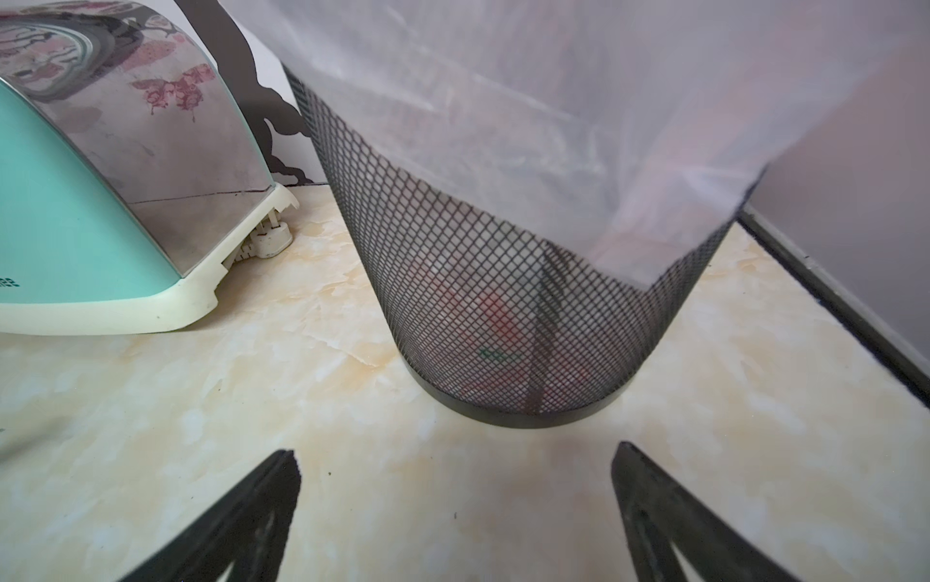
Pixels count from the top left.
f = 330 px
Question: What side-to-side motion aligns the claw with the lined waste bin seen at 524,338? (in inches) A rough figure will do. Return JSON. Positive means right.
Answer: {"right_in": 1}

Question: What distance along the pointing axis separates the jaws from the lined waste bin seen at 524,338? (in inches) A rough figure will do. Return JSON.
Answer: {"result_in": 2}

